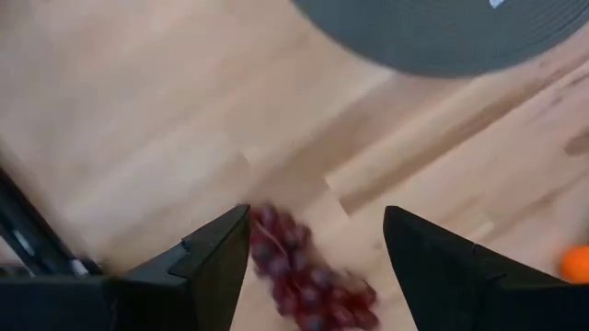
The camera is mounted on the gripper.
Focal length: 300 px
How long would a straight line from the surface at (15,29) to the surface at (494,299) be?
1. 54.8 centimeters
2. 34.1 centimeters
2.
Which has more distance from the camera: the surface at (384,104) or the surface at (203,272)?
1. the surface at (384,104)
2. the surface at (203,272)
1.
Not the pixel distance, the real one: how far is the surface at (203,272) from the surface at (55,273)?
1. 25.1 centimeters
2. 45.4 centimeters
1.
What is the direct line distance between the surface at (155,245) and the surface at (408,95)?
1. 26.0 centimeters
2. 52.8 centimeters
1.
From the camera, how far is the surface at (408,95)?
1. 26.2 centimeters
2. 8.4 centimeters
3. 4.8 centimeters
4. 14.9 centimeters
1.
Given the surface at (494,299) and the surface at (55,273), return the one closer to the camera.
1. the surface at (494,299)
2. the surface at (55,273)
1.
